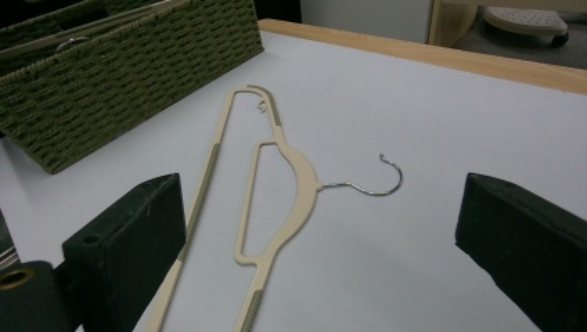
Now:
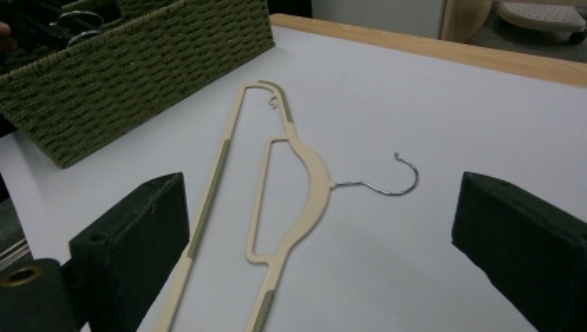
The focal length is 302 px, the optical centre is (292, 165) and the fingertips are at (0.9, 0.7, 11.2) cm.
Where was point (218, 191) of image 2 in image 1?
[207, 194]
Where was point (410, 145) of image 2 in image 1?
[395, 147]
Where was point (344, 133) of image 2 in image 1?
[330, 136]
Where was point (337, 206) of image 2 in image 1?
[324, 207]
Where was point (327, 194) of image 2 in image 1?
[314, 195]
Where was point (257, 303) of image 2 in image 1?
[245, 303]
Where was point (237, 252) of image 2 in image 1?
[226, 254]
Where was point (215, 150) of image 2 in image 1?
[204, 153]
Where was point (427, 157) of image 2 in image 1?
[412, 158]
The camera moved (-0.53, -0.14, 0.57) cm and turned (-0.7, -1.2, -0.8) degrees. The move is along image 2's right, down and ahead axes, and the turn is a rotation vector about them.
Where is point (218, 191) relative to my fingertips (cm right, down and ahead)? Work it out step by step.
Same point in image 1: (207, 194)
Lens distortion: small
Corrected for the turn = (207, 194) rotated by (0.7, 1.2, 0.8) degrees = (214, 189)
Disparity in x = 214 - 218 = -4 px, too small to triangulate
Estimated depth ≈ 30.2 cm
Right of the camera = (x - centre x) · depth / focal length = (218 - 292) · 30.2 / 302 = -7.4 cm
Down from the camera = (y - centre y) · depth / focal length = (191 - 165) · 30.2 / 302 = 2.6 cm
From the fingertips = (right, down, depth) - fingertips = (-7.4, 2.6, 30.2) - (0.9, 0.7, 11.2) = (-8.3, 1.9, 19.0) cm
Between the fingers? no
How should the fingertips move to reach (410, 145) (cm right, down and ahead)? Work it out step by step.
Same point in image 1: (395, 147)
Lens distortion: small
Corrected for the turn = (395, 147) rotated by (0.7, 1.2, 0.8) degrees = (402, 145)
Disparity in x = 402 - 410 = -8 px, too small to triangulate
Estimated depth ≈ 30.1 cm
Right of the camera = (x - centre x) · depth / focal length = (410 - 292) · 30.1 / 302 = 11.8 cm
Down from the camera = (y - centre y) · depth / focal length = (145 - 165) · 30.1 / 302 = -2.0 cm
From the fingertips = (right, down, depth) - fingertips = (11.8, -2.0, 30.1) - (0.9, 0.7, 11.2) = (10.9, -2.7, 18.9) cm
Between the fingers? no
